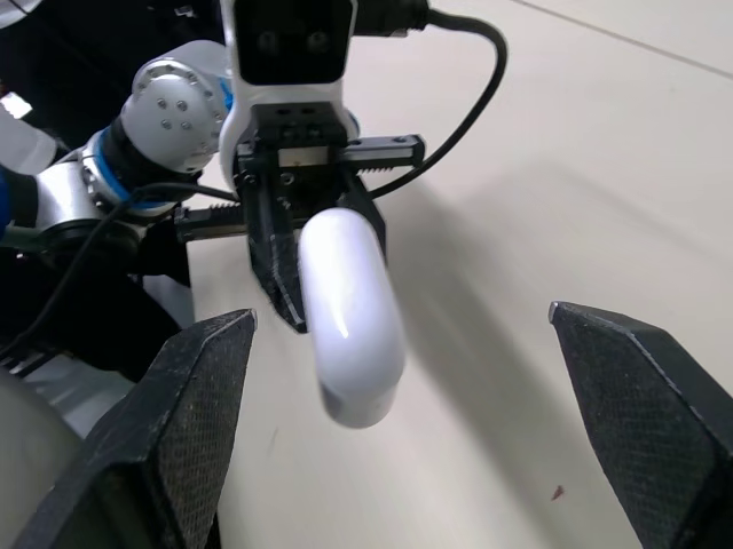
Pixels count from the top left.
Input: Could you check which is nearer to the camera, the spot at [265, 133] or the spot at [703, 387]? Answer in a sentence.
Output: Comparing the spot at [265, 133] with the spot at [703, 387], the nearer to the camera is the spot at [703, 387].
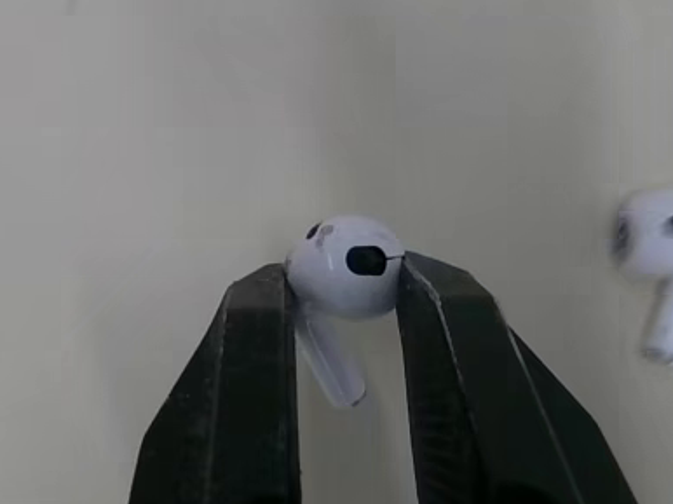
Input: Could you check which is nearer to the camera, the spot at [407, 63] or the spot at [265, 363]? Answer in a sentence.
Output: Comparing the spot at [407, 63] with the spot at [265, 363], the nearer to the camera is the spot at [265, 363].
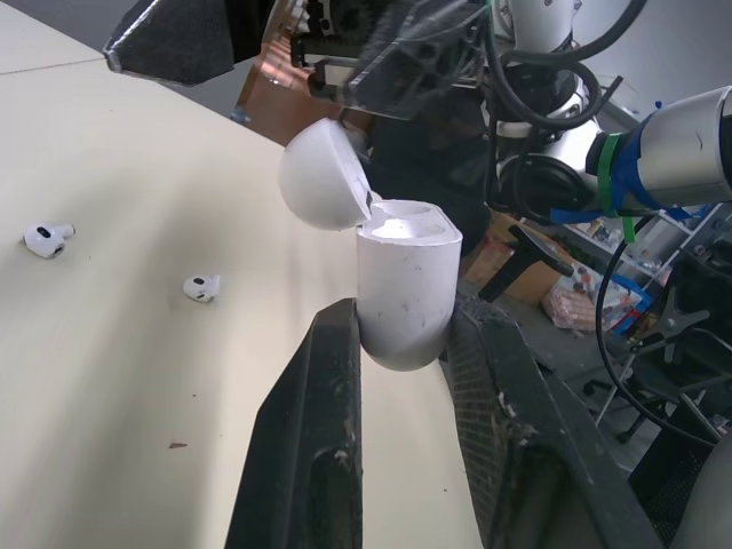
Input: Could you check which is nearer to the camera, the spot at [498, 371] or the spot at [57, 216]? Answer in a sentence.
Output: Comparing the spot at [498, 371] with the spot at [57, 216], the nearer to the camera is the spot at [498, 371].
